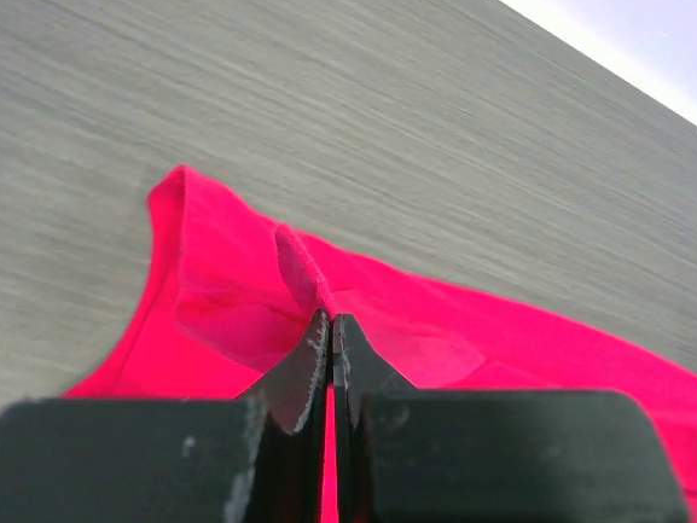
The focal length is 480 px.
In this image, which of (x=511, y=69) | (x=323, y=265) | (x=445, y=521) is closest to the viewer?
(x=445, y=521)

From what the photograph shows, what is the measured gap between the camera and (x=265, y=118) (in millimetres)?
363

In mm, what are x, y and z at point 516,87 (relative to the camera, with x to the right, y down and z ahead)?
(172, -178, 487)

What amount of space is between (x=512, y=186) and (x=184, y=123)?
0.297 m

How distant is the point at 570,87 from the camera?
52.2cm

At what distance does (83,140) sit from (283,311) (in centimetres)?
17.2

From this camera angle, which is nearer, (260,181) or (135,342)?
(135,342)

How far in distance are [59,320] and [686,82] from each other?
0.693m

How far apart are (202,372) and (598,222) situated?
41.4 cm

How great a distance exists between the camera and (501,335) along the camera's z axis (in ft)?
1.262

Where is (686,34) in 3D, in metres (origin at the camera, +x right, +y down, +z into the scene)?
(0.366, -0.246, 0.513)

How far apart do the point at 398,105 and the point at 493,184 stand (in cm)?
11.4

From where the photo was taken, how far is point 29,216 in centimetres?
28.4

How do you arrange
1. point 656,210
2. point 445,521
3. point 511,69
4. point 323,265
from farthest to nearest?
1. point 656,210
2. point 511,69
3. point 323,265
4. point 445,521

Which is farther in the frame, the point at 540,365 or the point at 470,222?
the point at 470,222

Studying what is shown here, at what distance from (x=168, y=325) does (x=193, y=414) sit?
0.284 m

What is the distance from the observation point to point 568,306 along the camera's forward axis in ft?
1.453

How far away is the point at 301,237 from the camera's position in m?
0.347

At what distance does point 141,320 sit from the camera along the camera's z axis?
29.4 cm

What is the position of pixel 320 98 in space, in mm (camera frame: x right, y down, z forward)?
(-23, -133, 388)

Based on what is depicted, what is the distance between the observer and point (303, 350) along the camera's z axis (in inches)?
4.28

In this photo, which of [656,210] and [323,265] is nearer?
[323,265]

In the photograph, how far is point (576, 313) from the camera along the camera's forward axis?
444 millimetres
